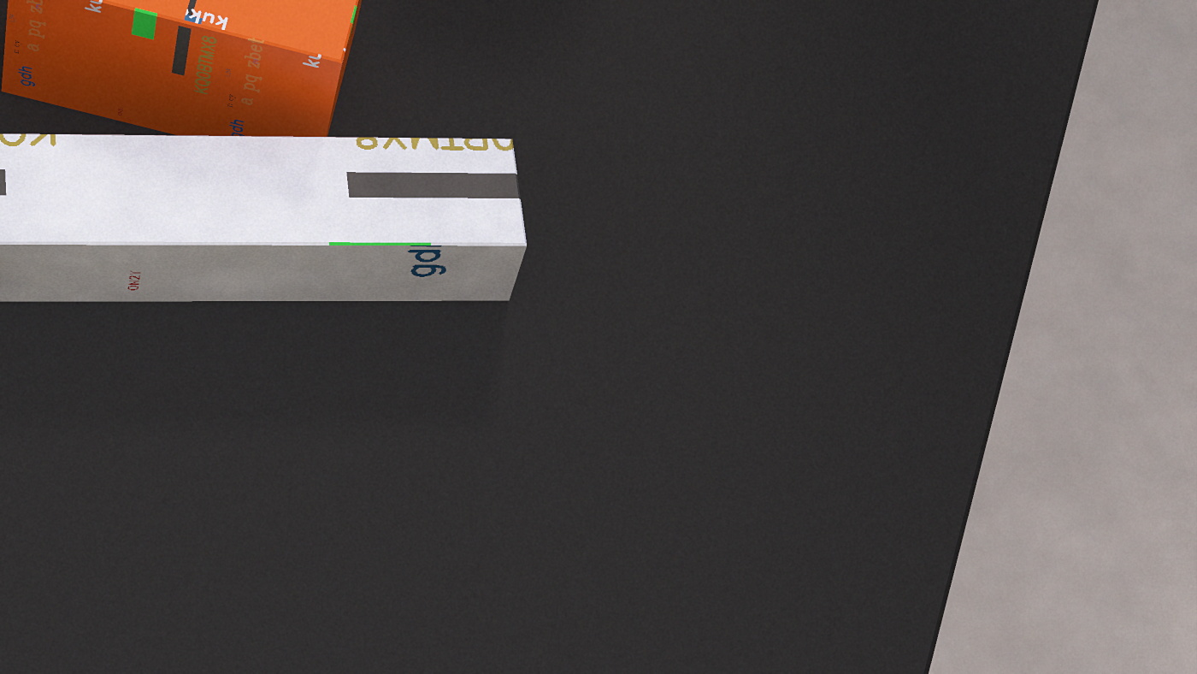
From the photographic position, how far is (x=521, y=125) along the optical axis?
123.8 centimetres

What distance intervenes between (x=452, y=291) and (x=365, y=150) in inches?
2.39

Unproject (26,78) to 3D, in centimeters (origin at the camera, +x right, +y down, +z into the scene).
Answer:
(-20.9, -9.5, 118.9)

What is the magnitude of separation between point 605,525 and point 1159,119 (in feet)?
3.433

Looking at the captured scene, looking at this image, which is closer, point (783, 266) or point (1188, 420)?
point (783, 266)

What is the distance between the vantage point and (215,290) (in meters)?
1.162

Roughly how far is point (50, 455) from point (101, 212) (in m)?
0.086

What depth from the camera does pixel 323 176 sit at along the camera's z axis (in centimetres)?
116.0

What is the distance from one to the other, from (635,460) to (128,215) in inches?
7.89

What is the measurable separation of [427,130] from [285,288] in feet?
0.322

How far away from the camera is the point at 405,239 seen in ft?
3.783

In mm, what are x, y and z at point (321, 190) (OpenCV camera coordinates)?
(-99, -52, 1157)

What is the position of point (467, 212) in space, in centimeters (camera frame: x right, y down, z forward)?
(-4.7, -4.5, 116.4)

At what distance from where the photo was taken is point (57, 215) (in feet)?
3.706

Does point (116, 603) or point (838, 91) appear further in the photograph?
point (838, 91)

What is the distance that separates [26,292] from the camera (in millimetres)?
1148

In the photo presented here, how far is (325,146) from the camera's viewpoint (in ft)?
3.829

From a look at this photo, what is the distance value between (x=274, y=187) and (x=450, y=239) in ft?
0.213

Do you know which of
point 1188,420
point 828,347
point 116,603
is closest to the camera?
point 116,603

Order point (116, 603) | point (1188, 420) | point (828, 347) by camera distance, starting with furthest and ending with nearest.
point (1188, 420) → point (828, 347) → point (116, 603)

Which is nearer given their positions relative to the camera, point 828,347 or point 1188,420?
point 828,347

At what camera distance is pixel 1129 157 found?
208.9 centimetres

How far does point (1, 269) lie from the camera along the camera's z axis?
113.3 cm
